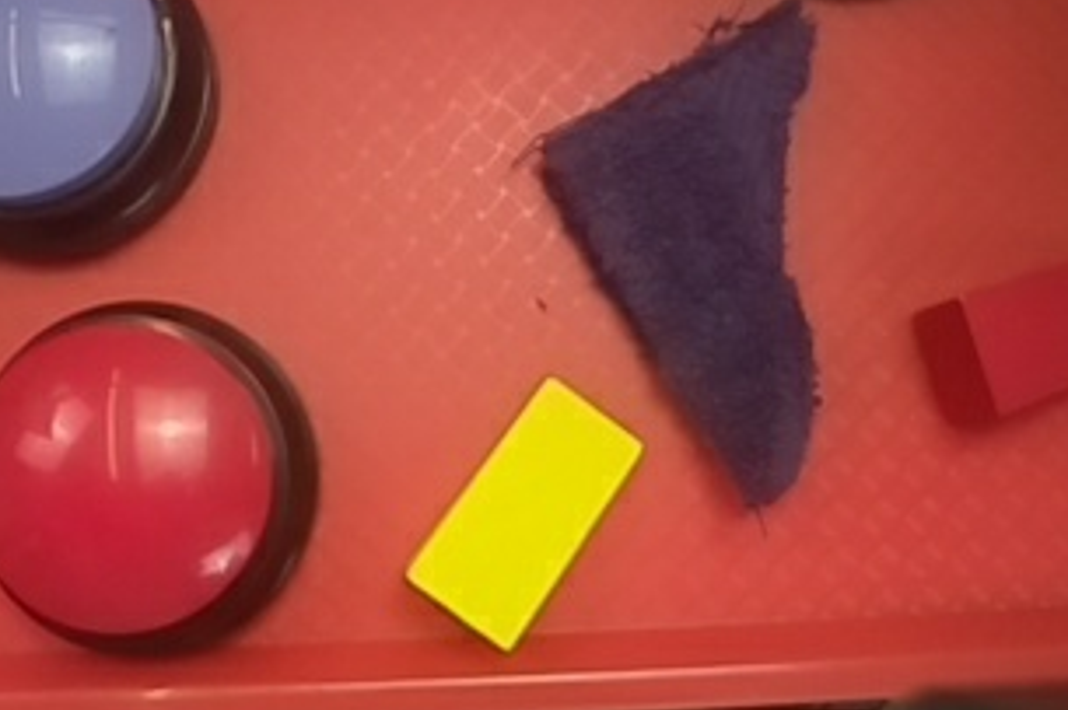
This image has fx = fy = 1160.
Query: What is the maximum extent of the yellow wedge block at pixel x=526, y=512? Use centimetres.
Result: 6.0 centimetres
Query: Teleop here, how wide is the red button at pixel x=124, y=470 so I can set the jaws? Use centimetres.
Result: 7.4 centimetres
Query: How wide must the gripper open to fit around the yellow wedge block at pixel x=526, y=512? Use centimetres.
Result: 3.1 centimetres
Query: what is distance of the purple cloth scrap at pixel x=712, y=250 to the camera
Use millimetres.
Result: 292 millimetres
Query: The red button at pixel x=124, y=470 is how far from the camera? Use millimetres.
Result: 257 millimetres
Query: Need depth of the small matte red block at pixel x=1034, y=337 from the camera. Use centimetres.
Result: 28.3 centimetres
